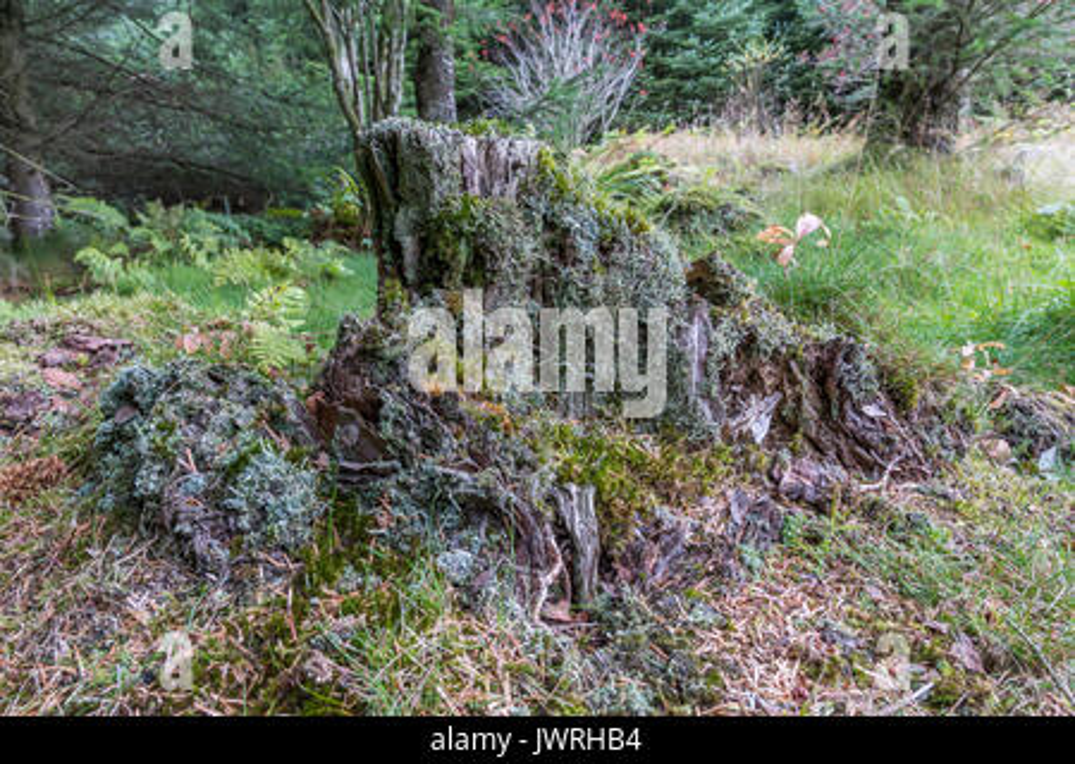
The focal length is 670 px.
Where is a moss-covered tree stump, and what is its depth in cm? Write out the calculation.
Pixel: (579, 268)
Edges: (383, 287), (913, 473)
Apparent size = sqrt((913 - 383)^2 + (473 - 287)^2) = 562 px
Real size: about 83.0 cm
Depth = focal length * real size / apparent size = 670 * 83.0 / 562 = 99.0 cm
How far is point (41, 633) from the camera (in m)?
0.758
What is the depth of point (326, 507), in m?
0.854
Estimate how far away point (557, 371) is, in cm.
99.4
